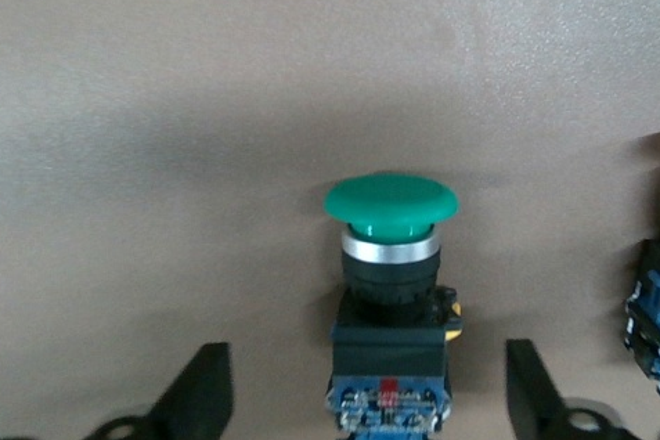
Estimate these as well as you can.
<question>Sideways and up-down adjustment to point the claw at the green-capped button?</question>
<answer>right 0.8 cm / up 4.9 cm</answer>
<question>Please tell me the depth of the green-capped button as seen from the camera.</question>
<answer>14.4 cm</answer>
